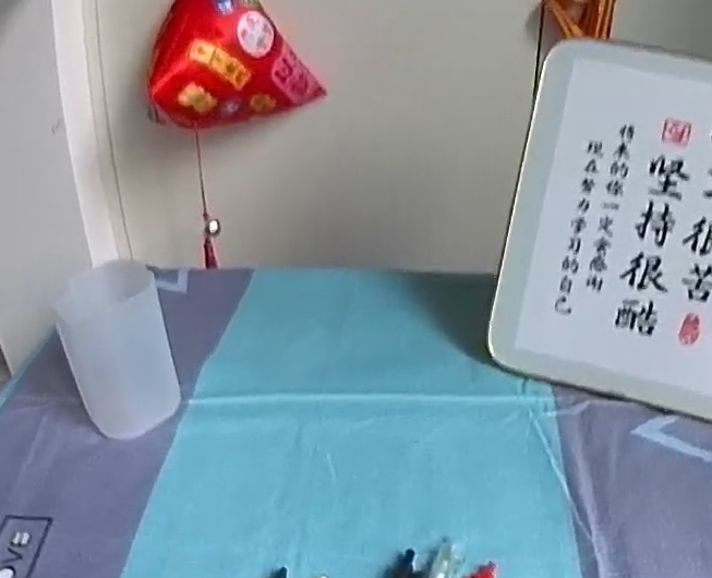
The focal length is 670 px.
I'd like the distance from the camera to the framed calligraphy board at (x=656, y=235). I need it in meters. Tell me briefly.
Approximately 0.413 m.

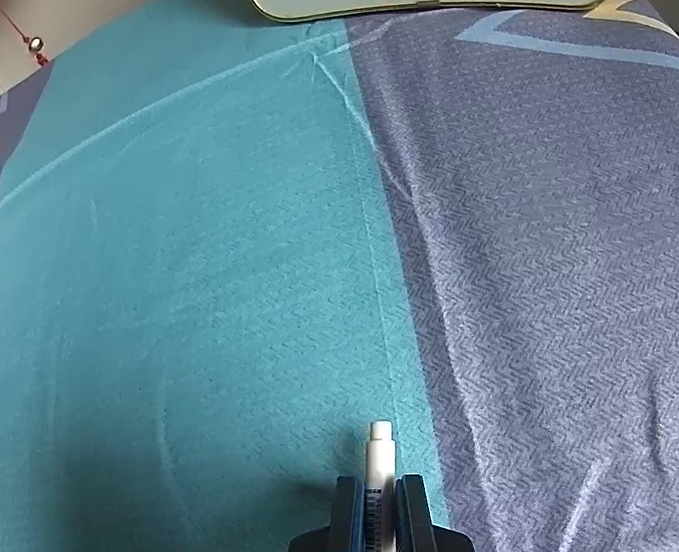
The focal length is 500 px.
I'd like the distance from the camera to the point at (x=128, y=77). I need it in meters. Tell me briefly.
Approximately 0.296 m.

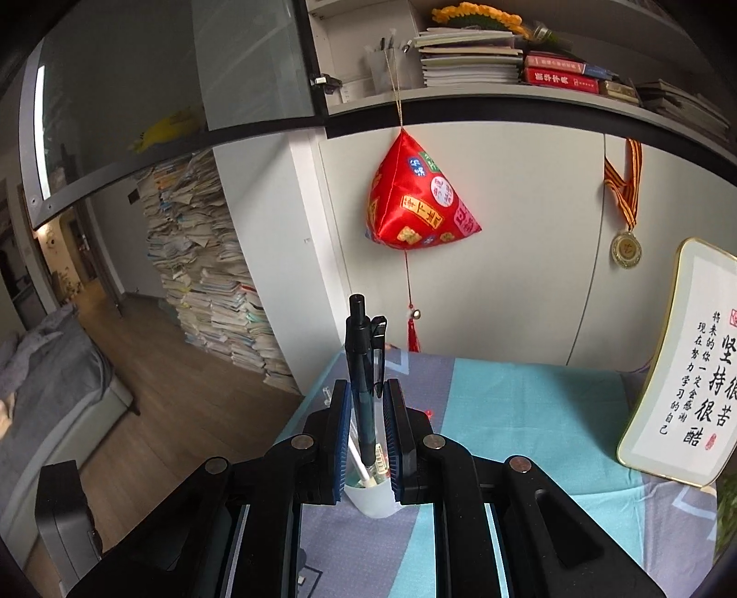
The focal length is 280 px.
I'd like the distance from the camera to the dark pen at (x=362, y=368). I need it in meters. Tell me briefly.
Approximately 0.122 m.

